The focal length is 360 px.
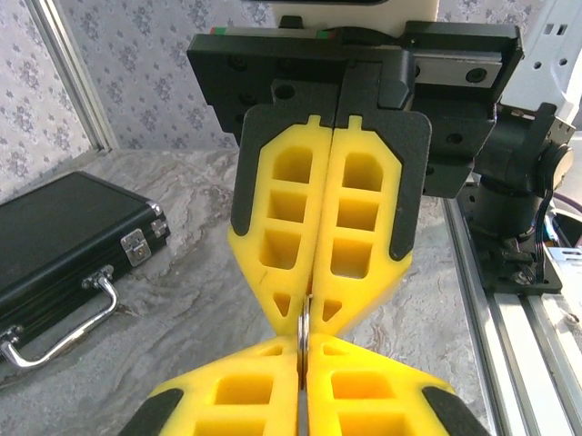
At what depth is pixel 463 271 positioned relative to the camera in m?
0.377

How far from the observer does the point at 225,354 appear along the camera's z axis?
1.051 ft

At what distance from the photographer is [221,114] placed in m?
0.135

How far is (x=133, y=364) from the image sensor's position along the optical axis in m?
0.321

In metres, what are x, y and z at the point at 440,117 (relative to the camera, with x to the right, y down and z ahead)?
(0.051, -0.035, 0.124)

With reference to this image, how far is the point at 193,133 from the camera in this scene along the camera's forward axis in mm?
793

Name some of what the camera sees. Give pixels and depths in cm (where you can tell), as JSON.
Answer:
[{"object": "keyring", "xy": [306, 329]}, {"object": "metal handle", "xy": [72, 339], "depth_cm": 34.2}]

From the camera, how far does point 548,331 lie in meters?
0.308

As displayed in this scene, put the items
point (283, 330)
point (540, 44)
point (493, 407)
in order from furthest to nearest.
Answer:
point (540, 44), point (493, 407), point (283, 330)

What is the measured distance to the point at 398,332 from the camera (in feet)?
1.055

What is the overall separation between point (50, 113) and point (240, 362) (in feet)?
2.760

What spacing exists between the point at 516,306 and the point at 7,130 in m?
0.820

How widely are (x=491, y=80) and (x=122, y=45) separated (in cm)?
78.3

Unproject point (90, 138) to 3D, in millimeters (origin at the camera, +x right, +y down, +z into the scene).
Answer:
(-472, -185, 815)

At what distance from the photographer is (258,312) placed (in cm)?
35.7

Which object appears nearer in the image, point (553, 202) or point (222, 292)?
point (222, 292)

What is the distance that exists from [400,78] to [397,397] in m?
0.082

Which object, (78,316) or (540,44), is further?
(78,316)
